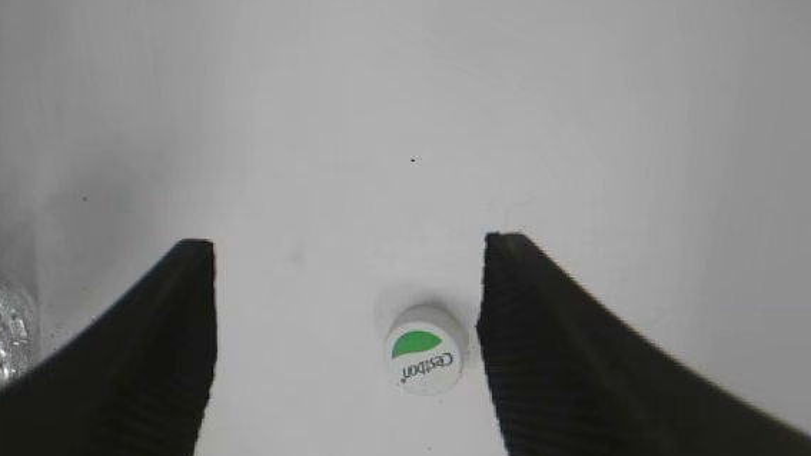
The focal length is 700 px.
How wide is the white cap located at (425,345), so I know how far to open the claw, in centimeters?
It's about 2.8 cm across.
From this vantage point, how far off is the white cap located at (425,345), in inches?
Estimated at 10.2 in.
